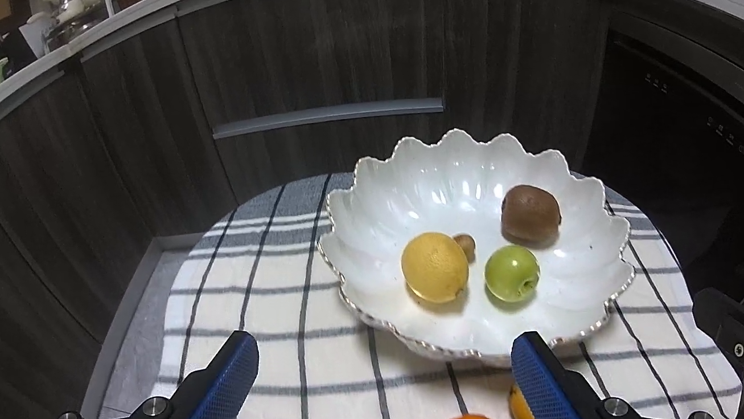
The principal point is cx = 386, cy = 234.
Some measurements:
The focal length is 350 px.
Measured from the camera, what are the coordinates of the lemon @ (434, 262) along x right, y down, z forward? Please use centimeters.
(3.9, 1.7, 27.3)
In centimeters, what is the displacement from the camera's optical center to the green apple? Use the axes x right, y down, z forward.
(10.1, 2.6, 27.0)
